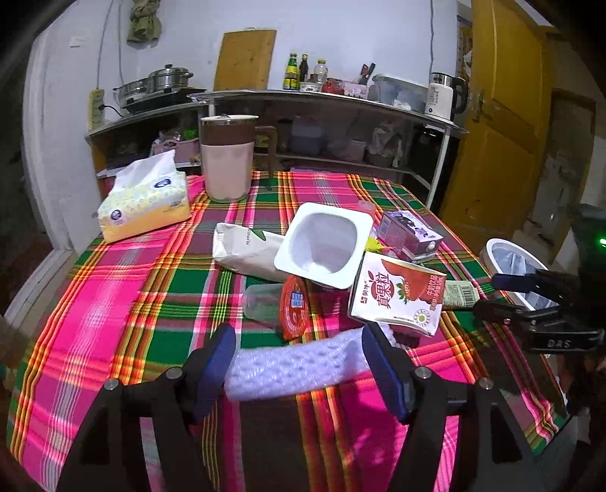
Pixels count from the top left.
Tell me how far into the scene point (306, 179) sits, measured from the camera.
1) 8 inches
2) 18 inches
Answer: 2) 18 inches
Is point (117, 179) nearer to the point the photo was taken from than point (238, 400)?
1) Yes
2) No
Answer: 2) No
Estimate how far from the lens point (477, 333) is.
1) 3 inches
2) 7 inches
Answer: 2) 7 inches
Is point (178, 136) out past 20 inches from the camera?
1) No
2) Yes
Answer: 2) Yes
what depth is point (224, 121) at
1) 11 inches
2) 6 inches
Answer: 1) 11 inches
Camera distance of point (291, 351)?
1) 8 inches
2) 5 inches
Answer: 2) 5 inches
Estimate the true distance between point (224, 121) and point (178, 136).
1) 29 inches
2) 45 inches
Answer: 1) 29 inches
